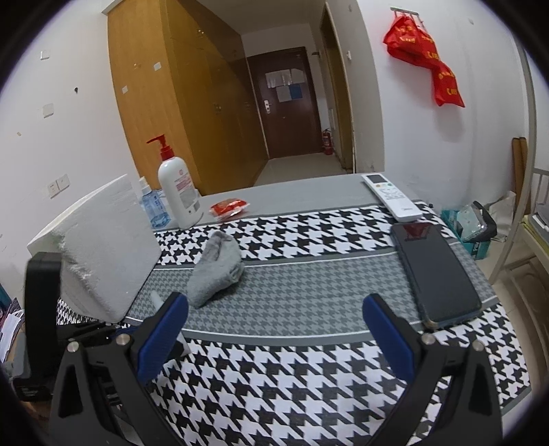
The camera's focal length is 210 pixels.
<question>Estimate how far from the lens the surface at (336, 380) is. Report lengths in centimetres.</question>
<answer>About 13.4 cm.</answer>
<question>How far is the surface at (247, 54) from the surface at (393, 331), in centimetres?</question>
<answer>About 410.6 cm.</answer>
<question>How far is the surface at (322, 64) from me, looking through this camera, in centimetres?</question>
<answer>About 233.2 cm.</answer>
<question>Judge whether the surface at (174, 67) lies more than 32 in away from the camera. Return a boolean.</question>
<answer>True</answer>
